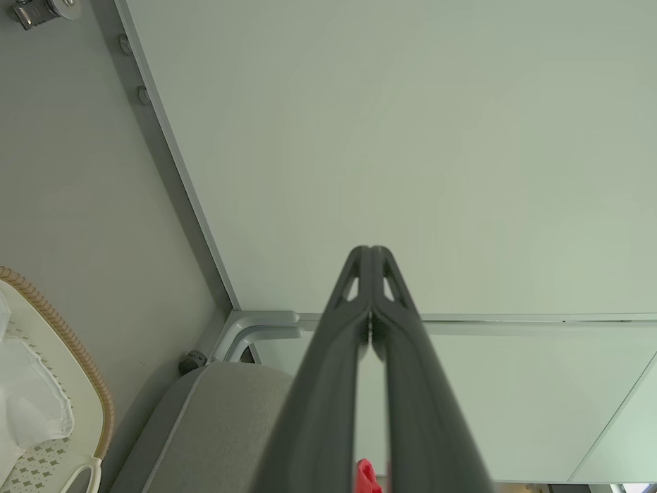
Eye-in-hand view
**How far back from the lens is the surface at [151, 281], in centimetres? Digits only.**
74.6

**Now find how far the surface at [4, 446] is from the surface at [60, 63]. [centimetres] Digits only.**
53.1

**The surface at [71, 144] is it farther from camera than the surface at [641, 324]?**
no

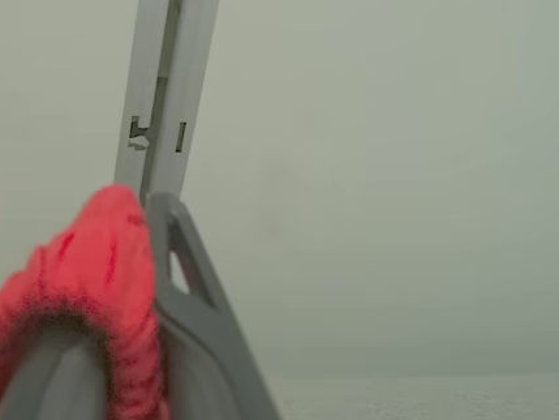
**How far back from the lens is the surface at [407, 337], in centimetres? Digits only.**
94.6

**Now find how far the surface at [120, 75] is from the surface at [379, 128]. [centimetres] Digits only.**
32.0

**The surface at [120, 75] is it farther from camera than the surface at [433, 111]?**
no

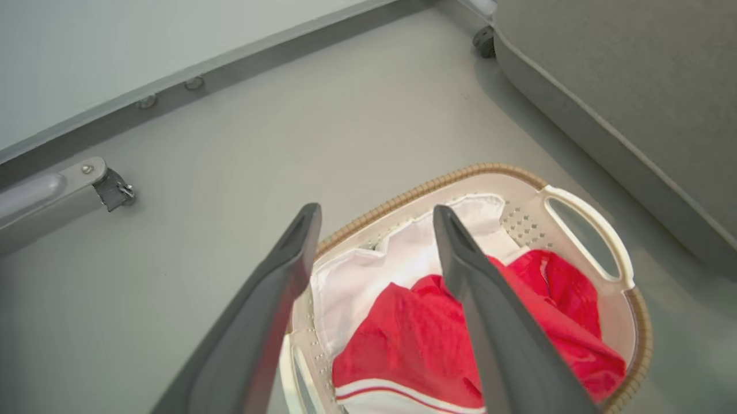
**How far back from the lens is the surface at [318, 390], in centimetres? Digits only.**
23.3

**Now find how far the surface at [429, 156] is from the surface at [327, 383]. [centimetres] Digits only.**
35.3

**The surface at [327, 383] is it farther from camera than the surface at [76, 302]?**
no

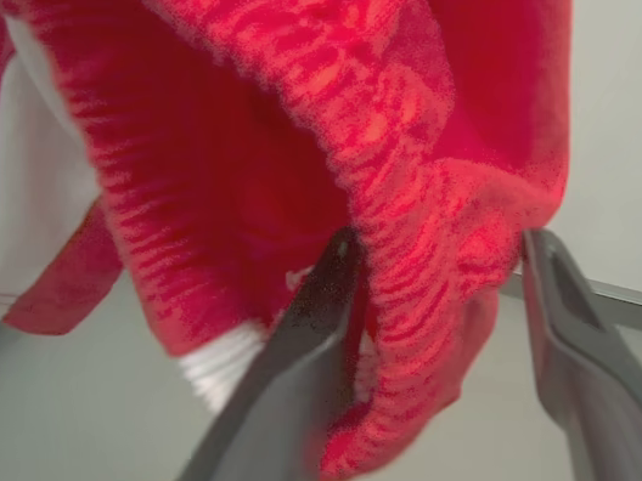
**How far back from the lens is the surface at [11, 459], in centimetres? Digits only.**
68.8

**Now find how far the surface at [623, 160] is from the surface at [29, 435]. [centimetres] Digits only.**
70.7

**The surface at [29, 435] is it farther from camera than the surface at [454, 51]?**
yes

